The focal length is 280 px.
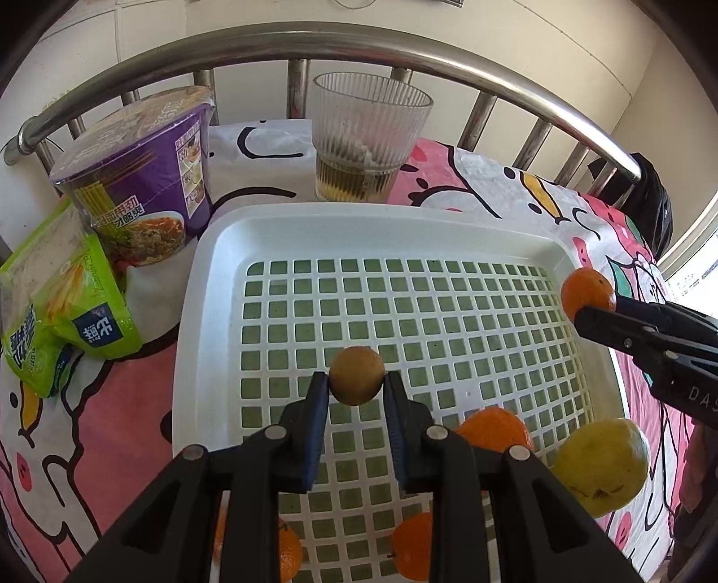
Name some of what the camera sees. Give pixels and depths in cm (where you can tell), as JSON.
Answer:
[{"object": "white slotted tray", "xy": [367, 228], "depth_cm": 18.0}, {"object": "purple noodle cup", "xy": [141, 179], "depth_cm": 11.1}, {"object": "steel rail", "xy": [359, 48]}, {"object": "brown kiwi", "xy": [356, 376], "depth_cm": 11.5}, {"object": "ribbed glass", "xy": [370, 138]}, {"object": "green snack packet", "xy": [59, 295]}]

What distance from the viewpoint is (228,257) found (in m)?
0.16

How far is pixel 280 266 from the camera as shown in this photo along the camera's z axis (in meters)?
0.18

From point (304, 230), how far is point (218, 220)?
58 millimetres

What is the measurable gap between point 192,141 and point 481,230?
0.22m

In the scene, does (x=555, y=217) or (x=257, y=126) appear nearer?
(x=257, y=126)

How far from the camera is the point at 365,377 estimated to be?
0.380 ft

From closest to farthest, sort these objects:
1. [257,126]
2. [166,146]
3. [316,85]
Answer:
[166,146], [316,85], [257,126]

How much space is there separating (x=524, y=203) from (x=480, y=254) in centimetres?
18.1

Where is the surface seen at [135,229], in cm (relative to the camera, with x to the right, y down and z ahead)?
(-14.6, -5.3, 13.5)

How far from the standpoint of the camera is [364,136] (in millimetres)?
160

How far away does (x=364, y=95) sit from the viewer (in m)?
0.17

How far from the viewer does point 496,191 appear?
0.29 meters

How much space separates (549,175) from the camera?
42.9 centimetres

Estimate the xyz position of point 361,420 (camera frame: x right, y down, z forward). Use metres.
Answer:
(0.003, 0.059, 0.138)

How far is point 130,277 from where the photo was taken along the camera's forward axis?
5.87 inches

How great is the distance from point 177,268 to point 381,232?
0.15m

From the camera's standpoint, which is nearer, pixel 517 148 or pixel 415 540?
pixel 415 540
